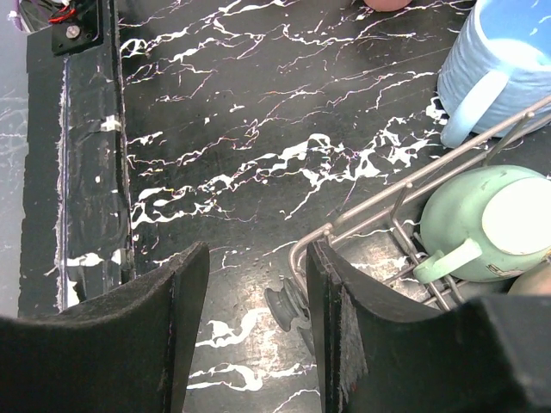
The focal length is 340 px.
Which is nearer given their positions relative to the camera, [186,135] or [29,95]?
[186,135]

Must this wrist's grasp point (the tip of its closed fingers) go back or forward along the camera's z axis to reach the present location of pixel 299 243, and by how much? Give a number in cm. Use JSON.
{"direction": "forward", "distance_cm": 5.4}

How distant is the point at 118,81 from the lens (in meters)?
0.405

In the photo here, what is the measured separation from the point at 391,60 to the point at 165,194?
265 mm

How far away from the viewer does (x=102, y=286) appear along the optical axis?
33.7 centimetres

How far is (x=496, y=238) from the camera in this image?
20.3 centimetres

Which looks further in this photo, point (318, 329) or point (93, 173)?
point (93, 173)

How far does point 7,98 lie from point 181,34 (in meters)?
0.246

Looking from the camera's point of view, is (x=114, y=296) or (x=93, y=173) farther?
(x=93, y=173)

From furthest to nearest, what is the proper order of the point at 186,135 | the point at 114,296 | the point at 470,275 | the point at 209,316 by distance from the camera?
the point at 186,135 → the point at 209,316 → the point at 470,275 → the point at 114,296

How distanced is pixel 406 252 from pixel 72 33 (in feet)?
1.569

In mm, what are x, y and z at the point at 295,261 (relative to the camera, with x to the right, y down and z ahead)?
(12, 31, 206)

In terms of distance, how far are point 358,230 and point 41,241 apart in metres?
0.331

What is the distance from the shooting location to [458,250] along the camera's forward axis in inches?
8.57

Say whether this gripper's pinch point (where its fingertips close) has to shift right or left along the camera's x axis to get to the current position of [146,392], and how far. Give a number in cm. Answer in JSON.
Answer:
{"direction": "left", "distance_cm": 2.0}

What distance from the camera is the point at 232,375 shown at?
0.286 metres

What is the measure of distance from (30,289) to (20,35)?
357 millimetres

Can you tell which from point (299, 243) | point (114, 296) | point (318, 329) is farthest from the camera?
point (299, 243)

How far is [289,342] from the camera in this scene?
0.932 feet

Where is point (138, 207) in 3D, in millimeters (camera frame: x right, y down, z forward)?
(-143, -2, 349)

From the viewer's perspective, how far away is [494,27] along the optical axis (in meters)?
0.277

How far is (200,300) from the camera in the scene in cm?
12.6

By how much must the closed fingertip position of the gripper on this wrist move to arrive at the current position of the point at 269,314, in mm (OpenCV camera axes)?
(2, 74, 145)

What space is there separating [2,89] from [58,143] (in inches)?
5.53

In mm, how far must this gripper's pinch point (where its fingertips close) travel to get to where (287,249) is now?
159

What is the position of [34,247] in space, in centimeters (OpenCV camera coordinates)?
(-26.0, 4.1, 36.1)

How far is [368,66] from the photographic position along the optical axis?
13.37 inches
